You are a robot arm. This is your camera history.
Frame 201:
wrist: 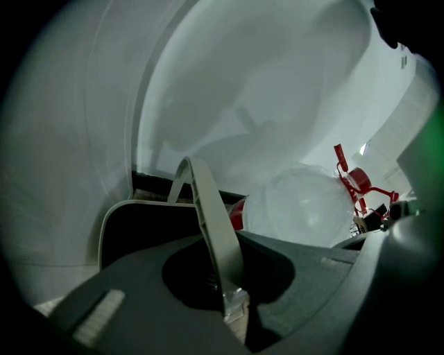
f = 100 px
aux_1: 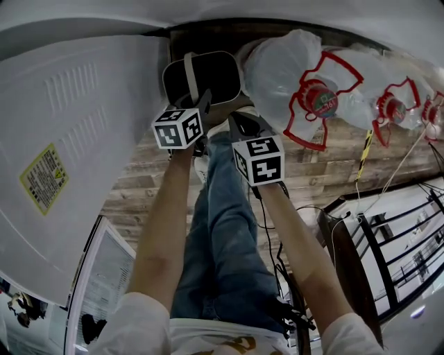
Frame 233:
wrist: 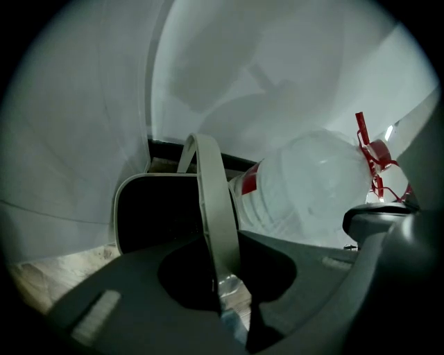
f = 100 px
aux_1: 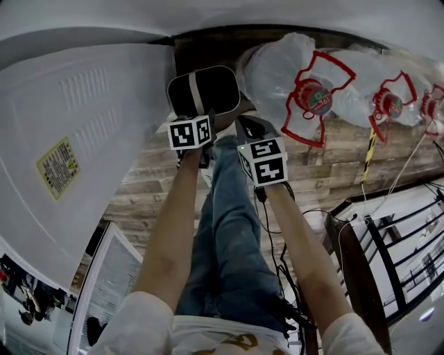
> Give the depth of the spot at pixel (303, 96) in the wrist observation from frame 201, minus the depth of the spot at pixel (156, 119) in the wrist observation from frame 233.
-6.4 cm
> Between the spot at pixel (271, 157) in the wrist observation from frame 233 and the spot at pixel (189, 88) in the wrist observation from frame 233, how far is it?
roughly 24.3 cm
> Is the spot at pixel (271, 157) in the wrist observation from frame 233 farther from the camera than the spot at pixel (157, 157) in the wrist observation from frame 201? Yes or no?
no
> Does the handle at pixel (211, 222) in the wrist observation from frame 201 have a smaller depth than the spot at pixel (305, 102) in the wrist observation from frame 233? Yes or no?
yes
